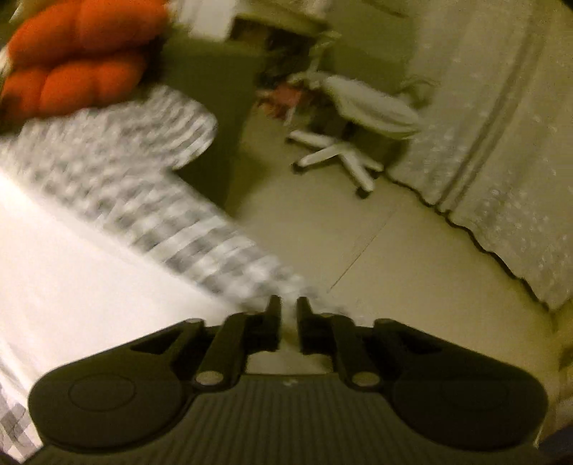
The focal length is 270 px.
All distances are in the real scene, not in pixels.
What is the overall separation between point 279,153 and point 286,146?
0.334ft

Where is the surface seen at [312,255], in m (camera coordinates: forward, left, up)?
(0.827, -0.077, -0.054)

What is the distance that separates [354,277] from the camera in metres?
0.819

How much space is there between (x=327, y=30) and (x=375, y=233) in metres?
1.072

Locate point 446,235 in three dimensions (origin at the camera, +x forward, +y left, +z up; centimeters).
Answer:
(127.8, -87.6, 1.2)

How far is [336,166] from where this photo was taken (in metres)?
1.364

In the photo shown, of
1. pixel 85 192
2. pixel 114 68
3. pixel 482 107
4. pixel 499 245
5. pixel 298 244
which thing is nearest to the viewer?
pixel 85 192

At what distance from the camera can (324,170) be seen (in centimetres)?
128.8

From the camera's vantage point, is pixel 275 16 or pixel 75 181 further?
pixel 275 16

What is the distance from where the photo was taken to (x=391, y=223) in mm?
1147

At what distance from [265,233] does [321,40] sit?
983 millimetres

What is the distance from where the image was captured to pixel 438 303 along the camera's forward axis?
85.0cm

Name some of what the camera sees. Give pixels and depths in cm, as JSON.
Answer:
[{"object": "floor", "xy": [358, 250], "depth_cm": 92.3}]

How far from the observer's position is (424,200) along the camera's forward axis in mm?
1443

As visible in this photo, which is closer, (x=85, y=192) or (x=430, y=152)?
(x=85, y=192)

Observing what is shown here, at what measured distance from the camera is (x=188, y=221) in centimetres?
21.6

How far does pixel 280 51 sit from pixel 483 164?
136.1 centimetres

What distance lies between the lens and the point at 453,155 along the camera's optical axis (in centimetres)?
121.9
